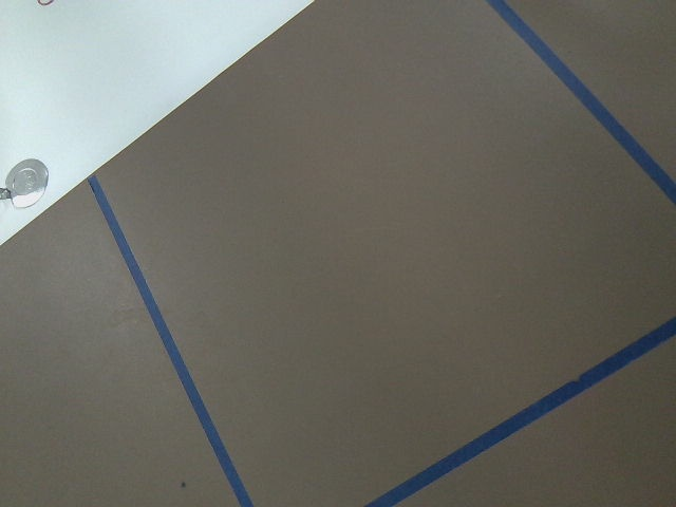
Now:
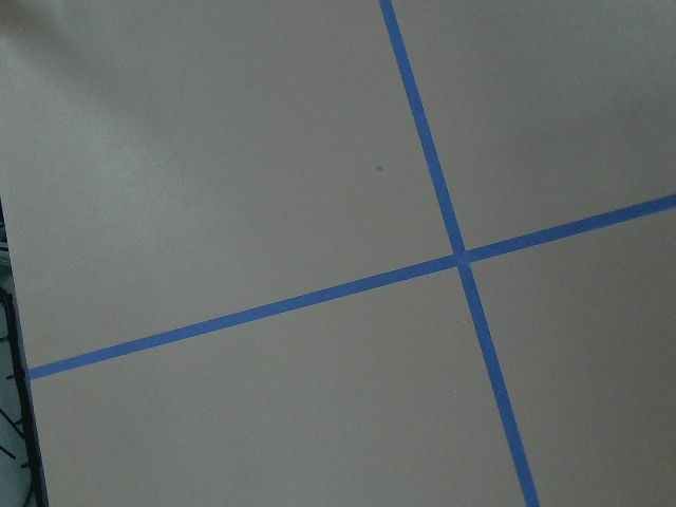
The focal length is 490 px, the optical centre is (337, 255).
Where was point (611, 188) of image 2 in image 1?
[392, 460]
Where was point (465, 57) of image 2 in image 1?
[231, 353]
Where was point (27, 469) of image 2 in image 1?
out of view
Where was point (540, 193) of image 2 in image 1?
[329, 480]
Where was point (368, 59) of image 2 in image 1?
[149, 376]
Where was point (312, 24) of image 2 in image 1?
[96, 352]
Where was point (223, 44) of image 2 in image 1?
[28, 390]
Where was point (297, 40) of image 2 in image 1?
[87, 371]
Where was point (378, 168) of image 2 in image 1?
[181, 486]
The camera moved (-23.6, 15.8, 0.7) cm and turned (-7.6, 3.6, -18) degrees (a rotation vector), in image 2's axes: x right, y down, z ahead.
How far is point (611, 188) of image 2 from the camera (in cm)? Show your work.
In image 1: (392, 460)
Lens distortion: small
Without the rotation = (392, 460) rotated by (7.6, -3.6, 18) degrees = (307, 390)
Shift in x = 307 - 611 = -304 px
Pixels from centre = 307 - 337 = -30 px
Depth = (focal length * move right - pixels from centre * move ahead) / shift = (490 * (-23.6) - (-30) * 0.7) / (-304) = (-11564 - (-21)) / (-304) = -11543 / (-304) = 38.0 cm
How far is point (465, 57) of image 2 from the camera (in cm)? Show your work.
In image 1: (231, 353)
Lens distortion: small
Without the rotation = (231, 353) rotated by (7.6, -3.6, 18) degrees = (185, 247)
Shift in x = 185 - 465 = -280 px
Pixels from centre = 185 - 337 = -152 px
Depth = (focal length * move right - pixels from centre * move ahead) / shift = (490 * (-23.6) - (-152) * 0.7) / (-280) = (-11564 - (-106.4)) / (-280) = -11457.6 / (-280) = 40.9 cm
